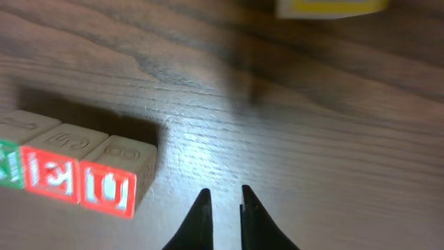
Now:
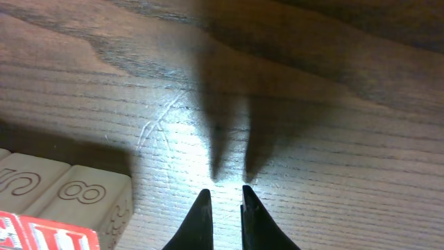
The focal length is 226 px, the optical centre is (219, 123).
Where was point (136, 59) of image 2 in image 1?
[166, 70]
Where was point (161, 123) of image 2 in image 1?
[178, 117]
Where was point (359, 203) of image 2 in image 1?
[321, 184]
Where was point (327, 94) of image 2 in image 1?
[295, 100]
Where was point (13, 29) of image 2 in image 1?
[83, 47]
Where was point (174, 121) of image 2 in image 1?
[188, 116]
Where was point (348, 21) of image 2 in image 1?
[306, 54]
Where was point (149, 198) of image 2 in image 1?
[162, 178]
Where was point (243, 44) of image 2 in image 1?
[239, 64]
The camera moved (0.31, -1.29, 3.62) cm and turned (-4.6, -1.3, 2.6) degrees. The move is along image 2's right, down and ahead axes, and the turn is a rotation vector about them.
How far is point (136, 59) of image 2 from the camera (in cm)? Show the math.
In image 1: (166, 70)
Lens distortion: small
Without the rotation = (166, 70) rotated by (4.6, 1.3, -2.6) degrees = (167, 53)
Parallax in x = 167 − 136 = 31 px
Pixels from centre = 167 − 219 = -52 px
Depth = (focal length × move right − pixels from centre × move ahead) ÷ parallax = (226 × 0.31 − (-52) × 3.62) ÷ 31 = (70.06 − (-188.24)) ÷ 31 = 258.3 ÷ 31 = 8.3 cm
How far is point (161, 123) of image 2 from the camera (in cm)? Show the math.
In image 1: (178, 117)
Lens distortion: small
Without the rotation = (178, 117) rotated by (4.6, 1.3, -2.6) degrees = (182, 101)
Parallax in y = 101 − 123 = -22 px
Pixels from centre = 101 − 123 = -22 px
Depth = (focal length × move down − pixels from centre × move ahead) ÷ parallax = (226 × (-1.29) − (-22) × 3.62) ÷ (-22) = (-291.54 − (-79.64)) ÷ (-22) = -211.9 ÷ (-22) = 9.6 cm
